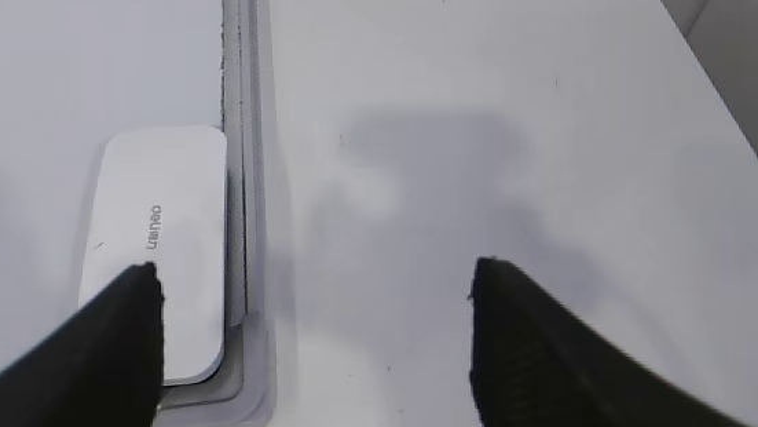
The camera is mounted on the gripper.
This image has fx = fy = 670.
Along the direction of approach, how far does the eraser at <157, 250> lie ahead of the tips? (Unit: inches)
6.2 inches
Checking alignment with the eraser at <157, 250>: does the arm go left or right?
left
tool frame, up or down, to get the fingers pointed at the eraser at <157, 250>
down
